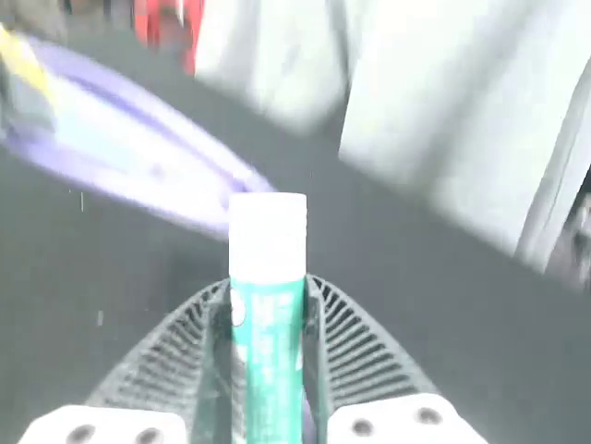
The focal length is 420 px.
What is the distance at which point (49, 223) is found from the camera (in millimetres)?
381

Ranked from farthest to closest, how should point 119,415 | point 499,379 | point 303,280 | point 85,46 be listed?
point 85,46, point 499,379, point 303,280, point 119,415

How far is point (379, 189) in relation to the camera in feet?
1.473

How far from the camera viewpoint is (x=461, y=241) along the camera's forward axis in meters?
0.411

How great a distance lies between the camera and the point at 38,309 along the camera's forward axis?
328mm

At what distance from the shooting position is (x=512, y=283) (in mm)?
384

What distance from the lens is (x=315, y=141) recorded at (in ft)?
1.630

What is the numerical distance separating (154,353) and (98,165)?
11.2 cm

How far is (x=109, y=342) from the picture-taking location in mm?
317

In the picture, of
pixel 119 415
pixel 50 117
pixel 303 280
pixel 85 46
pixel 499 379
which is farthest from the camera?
pixel 85 46

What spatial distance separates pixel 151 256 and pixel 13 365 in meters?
0.126

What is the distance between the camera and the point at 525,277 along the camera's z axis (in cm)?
39.0

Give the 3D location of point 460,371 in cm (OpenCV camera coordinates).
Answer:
(13.3, 12.0, 32.8)

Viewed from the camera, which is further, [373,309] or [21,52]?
[373,309]

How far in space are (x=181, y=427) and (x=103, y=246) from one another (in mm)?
328

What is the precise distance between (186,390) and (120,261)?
0.304m

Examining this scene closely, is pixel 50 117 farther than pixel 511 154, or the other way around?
pixel 511 154

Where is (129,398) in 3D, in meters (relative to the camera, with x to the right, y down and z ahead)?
(-0.031, 0.036, 0.083)

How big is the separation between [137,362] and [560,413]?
34.5 centimetres

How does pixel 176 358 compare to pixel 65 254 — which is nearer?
pixel 176 358

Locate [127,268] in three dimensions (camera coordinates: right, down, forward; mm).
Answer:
(-138, 44, 359)

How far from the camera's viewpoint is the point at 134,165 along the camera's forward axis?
0.183 metres

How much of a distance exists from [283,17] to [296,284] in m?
0.636
